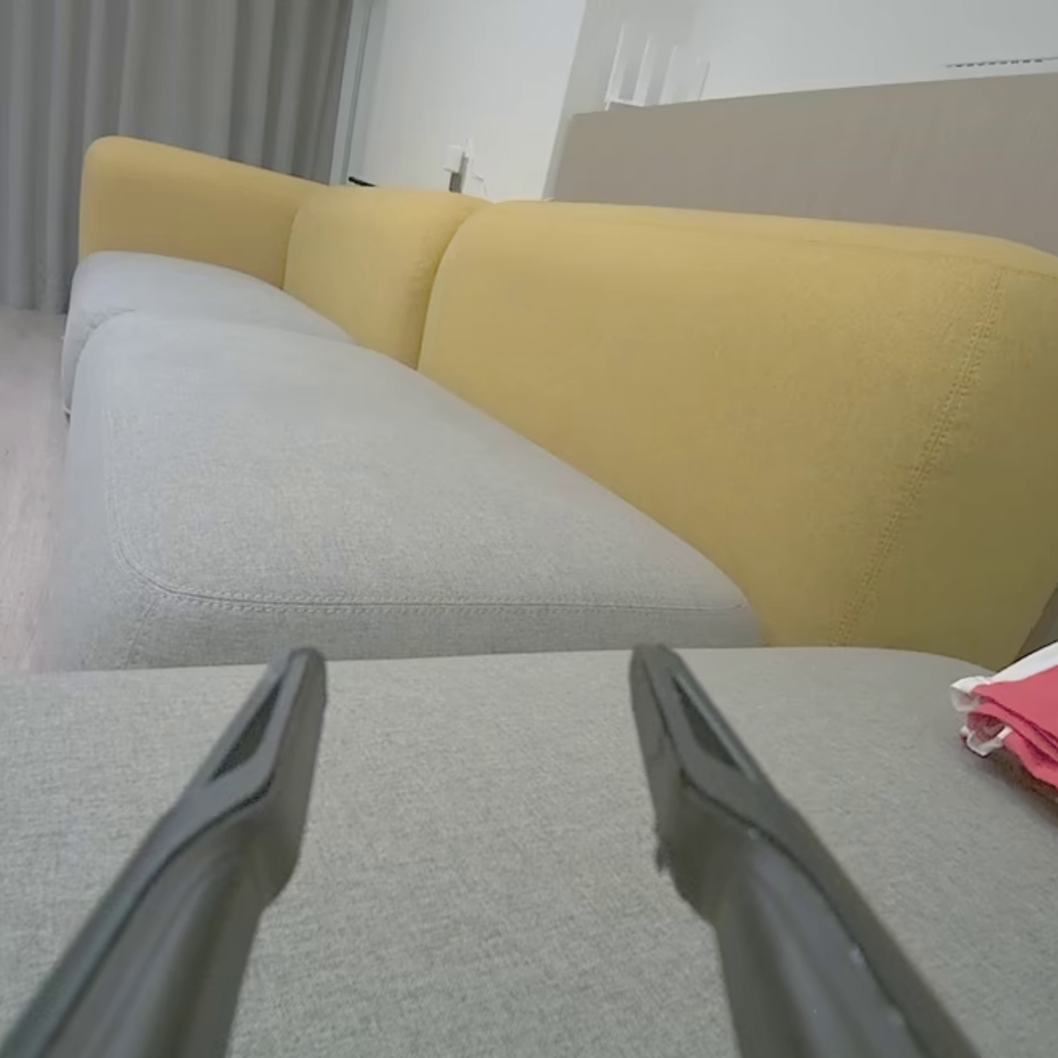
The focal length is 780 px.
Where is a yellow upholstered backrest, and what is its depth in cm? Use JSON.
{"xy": [843, 387], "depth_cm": 69.5}
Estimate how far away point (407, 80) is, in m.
2.415
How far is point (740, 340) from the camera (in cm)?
80.2
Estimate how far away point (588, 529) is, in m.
0.690
